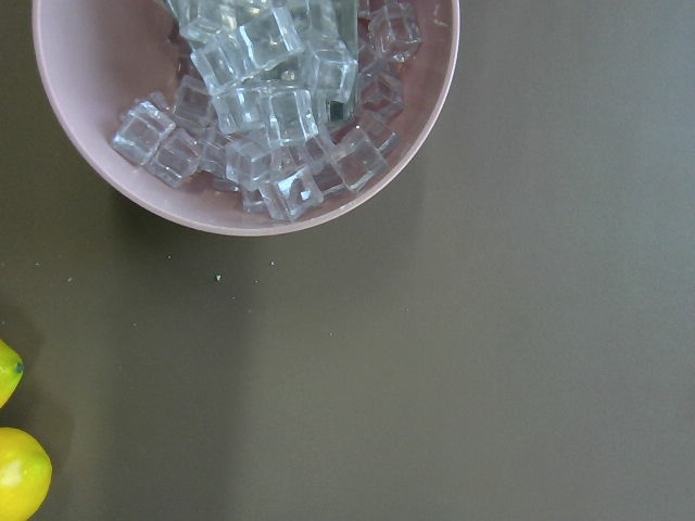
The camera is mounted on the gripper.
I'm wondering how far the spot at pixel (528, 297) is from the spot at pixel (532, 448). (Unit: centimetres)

10.6 centimetres

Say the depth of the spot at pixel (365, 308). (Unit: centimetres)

34.3 centimetres

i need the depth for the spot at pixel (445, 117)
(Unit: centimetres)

33.6 centimetres

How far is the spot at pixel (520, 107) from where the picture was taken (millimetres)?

336 millimetres

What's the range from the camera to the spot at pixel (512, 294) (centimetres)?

34.4 centimetres

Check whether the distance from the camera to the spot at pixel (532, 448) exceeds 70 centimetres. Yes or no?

No

